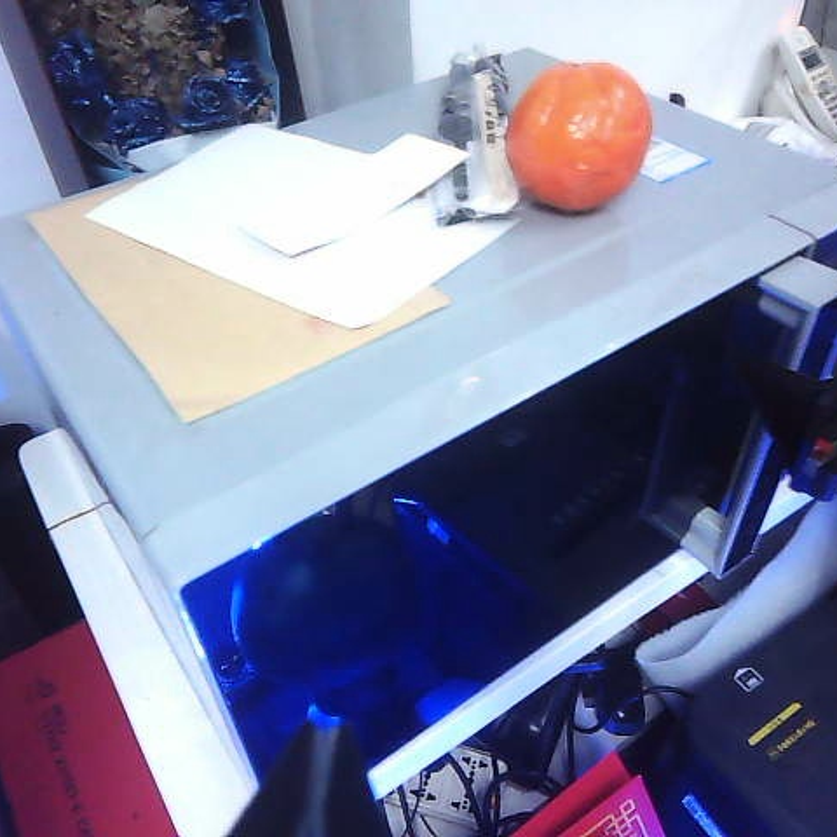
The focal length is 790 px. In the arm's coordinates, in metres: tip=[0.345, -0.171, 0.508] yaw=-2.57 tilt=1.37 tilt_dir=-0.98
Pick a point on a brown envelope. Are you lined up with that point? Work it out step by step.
Brown envelope: pixel (187, 321)
Where the gripper would land, going straight down: below the image
Gap right in the image ≈ -0.112 m
Gap up in the image ≈ 0.281 m
Image right, in the arm's axes = (cos(yaw), sin(yaw)) = (cos(-2.57), sin(-2.57)) = (-0.841, -0.541)
Image up, in the arm's axes = (-sin(yaw), cos(yaw)) = (0.541, -0.841)
Move = gap right × image right + gap up × image up = -0.112 × (-0.841, -0.541) + 0.281 × (0.541, -0.841) = (0.246, -0.176) m
Target = tip + move = (0.345, -0.171) + (0.246, -0.176) = (0.591, -0.347) m
Distance to move = √(0.246² + (-0.176)²) = 0.302 m
Lined up (within 0.02 m)? 0.302 ≥ 0.02, so no
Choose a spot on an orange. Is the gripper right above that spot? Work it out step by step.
Orange: pixel (579, 133)
Where the gripper would land, going straight down: below the image
Gap right in the image ≈ 0.090 m
Gap up in the image ≈ 0.354 m
Image right, in the arm's axes = (cos(yaw), sin(yaw)) = (cos(-2.57), sin(-2.57)) = (-0.841, -0.541)
Image up, in the arm's axes = (-sin(yaw), cos(yaw)) = (0.541, -0.841)
Move = gap right × image right + gap up × image up = 0.090 × (-0.841, -0.541) + 0.354 × (0.541, -0.841) = (0.116, -0.346) m
Target = tip + move = (0.345, -0.171) + (0.116, -0.346) = (0.461, -0.517) m
Distance to move = √(0.116² + (-0.346)²) = 0.365 m
Lined up (within 0.02 m)? 0.365 ≥ 0.02, so no
